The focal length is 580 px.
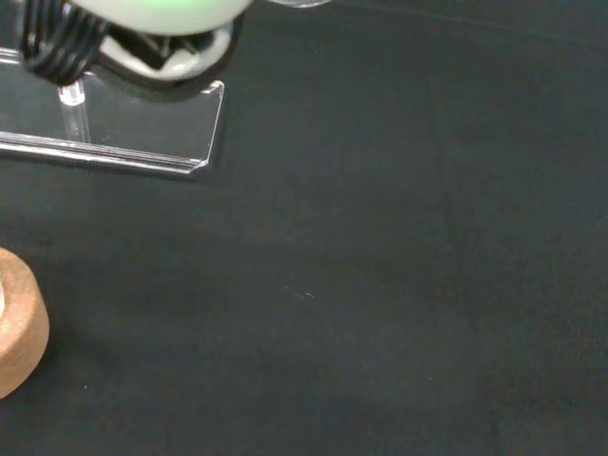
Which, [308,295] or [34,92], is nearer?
[308,295]

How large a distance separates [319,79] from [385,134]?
8.1cm

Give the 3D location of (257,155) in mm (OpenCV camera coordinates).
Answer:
(-35, -53, 413)

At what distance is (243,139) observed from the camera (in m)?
0.42

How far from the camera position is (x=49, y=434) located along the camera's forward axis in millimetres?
267

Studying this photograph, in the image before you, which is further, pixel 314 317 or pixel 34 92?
pixel 34 92

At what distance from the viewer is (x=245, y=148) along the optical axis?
0.42m

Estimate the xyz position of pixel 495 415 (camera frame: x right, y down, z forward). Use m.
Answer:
(0.098, 0.098, 0.305)

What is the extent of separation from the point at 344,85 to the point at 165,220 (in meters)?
0.21

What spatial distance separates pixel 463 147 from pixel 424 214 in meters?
0.09

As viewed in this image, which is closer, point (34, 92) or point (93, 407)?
point (93, 407)

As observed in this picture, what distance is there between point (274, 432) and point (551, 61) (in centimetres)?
45.7

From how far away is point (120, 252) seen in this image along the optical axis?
34.0 cm

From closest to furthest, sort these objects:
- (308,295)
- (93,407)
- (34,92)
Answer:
(93,407) → (308,295) → (34,92)

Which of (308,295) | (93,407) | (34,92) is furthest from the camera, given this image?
(34,92)

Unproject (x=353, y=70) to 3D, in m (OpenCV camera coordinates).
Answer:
(0.041, -0.137, 0.503)

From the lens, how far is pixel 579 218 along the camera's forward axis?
0.42m

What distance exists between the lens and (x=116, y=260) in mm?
336

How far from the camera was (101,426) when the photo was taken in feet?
0.90

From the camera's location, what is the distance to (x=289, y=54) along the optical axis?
504 mm

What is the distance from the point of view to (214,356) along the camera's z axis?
304 millimetres

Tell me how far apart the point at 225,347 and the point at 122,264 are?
0.263ft

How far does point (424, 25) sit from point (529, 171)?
21.1 cm
